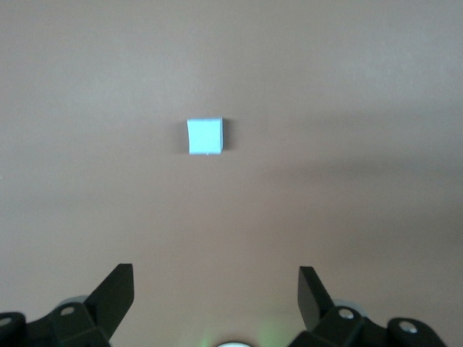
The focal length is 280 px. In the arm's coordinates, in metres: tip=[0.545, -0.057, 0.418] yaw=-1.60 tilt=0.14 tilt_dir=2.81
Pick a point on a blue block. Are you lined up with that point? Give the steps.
Blue block: at (205, 130)
Where the gripper would land: (237, 161)
Gap right in the picture ≈ -0.054 m
Gap up in the picture ≈ 0.066 m
Picture right, in the arm's axes = (cos(yaw), sin(yaw)) = (cos(-1.60), sin(-1.60)) = (-0.029, -1.000)
Picture up, in the arm's axes = (-sin(yaw), cos(yaw)) = (1.000, -0.029)
Move = gap right × picture right + gap up × picture up = -0.054 × (-0.029, -1.000) + 0.066 × (1.000, -0.029) = (0.068, 0.052) m
Target = tip + move = (0.545, -0.057) + (0.068, 0.052) = (0.613, -0.005) m
Distance to move = √(0.068² + 0.052²) = 0.086 m
Lined up (within 0.02 m)? 0.086 ≥ 0.02, so no
